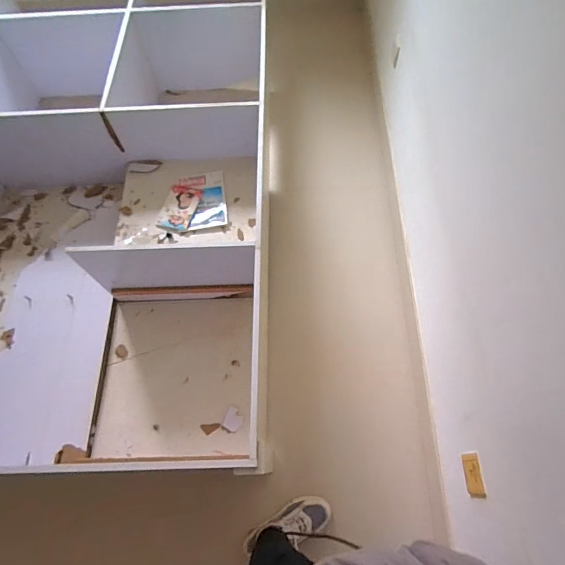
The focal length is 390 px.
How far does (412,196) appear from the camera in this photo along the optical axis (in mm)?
1342

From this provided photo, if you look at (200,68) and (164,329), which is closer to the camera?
(164,329)

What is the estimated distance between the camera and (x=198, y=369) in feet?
4.55

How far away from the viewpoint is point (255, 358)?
0.98 meters

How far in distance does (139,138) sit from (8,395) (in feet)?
3.53

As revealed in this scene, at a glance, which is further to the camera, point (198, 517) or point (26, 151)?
point (26, 151)

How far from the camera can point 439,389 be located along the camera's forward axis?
1087 millimetres

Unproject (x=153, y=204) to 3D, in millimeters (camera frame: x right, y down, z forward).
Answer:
(-517, -312, 1546)

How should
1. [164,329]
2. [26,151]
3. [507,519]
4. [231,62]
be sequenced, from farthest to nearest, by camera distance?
[231,62]
[26,151]
[164,329]
[507,519]

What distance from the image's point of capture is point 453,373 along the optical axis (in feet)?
3.35

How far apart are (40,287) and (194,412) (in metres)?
0.81

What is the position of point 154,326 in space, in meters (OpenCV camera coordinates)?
(-0.481, 0.164, 1.450)

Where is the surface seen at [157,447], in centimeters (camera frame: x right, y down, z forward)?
(-41.3, 54.5, 127.5)

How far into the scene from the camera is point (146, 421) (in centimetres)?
131.8

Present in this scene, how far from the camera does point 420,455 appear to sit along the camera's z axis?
4.070 ft

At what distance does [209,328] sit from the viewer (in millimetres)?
1423

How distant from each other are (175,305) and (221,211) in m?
0.40

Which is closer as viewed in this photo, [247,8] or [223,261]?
[223,261]

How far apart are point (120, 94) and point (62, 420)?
1.25 meters

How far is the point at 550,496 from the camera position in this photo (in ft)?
2.18

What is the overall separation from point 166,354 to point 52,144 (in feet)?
4.21

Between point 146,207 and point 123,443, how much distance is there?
2.874 feet

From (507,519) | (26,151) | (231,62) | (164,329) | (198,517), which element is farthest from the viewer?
(231,62)
